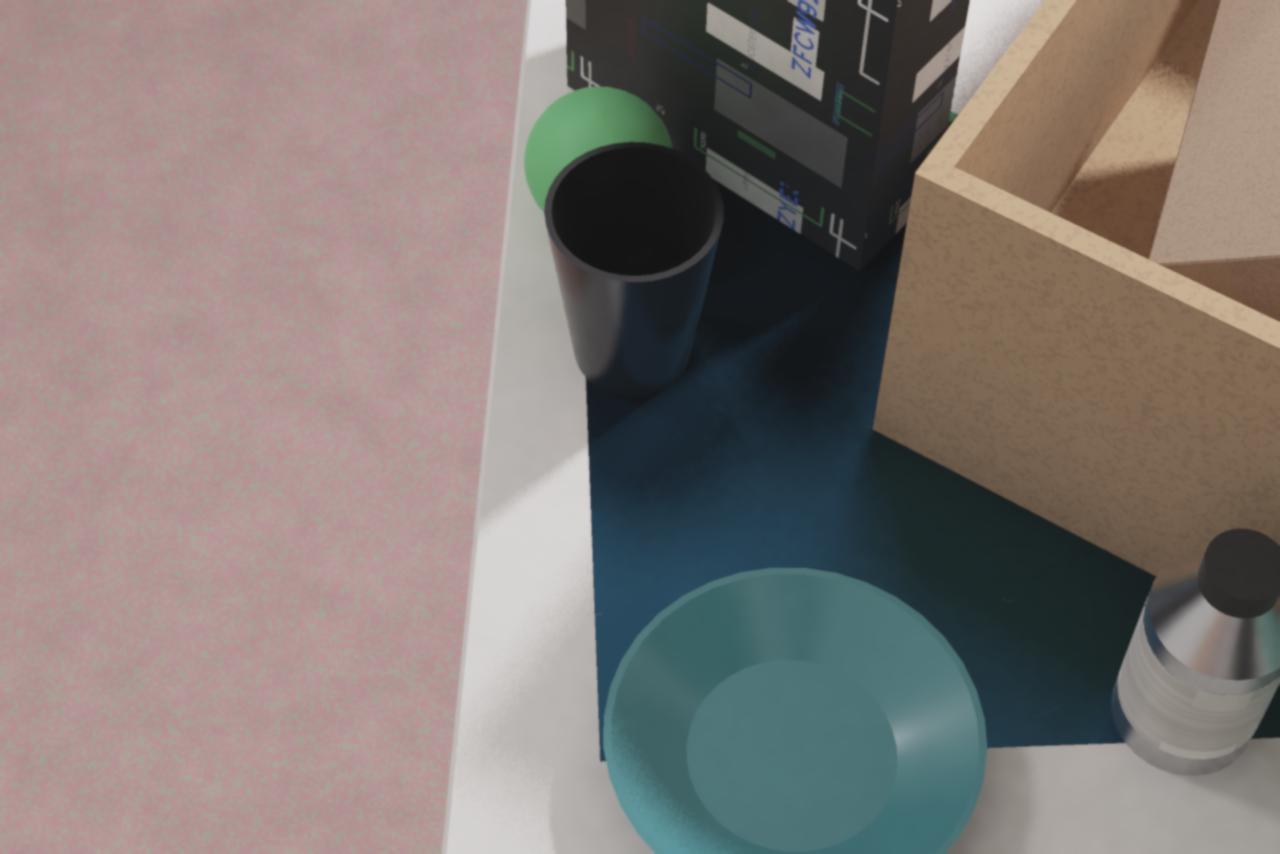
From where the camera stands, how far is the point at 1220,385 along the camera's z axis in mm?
873

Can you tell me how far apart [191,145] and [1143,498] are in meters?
1.556

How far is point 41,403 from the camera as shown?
2166mm

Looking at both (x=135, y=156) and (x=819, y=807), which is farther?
(x=135, y=156)

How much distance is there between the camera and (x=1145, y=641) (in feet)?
2.927

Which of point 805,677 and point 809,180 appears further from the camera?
point 809,180

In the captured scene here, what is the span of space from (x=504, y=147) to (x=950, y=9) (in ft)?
4.558

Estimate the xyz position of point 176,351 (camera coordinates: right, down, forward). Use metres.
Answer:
(-0.426, -0.069, 2.200)

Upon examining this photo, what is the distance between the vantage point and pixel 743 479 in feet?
3.310

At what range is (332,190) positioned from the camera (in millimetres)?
2308

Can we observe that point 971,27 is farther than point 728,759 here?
Yes

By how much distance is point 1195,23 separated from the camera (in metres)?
1.153

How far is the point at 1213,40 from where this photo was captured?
100.1 centimetres

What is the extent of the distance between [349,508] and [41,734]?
12.87 inches

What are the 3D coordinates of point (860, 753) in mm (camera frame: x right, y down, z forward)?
(86, 127, 934)

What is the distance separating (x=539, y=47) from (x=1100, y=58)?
27.4 centimetres

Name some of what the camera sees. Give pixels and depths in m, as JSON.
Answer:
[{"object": "bottle", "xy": [1203, 656], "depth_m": 0.868}]

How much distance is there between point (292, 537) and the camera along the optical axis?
209.0 centimetres
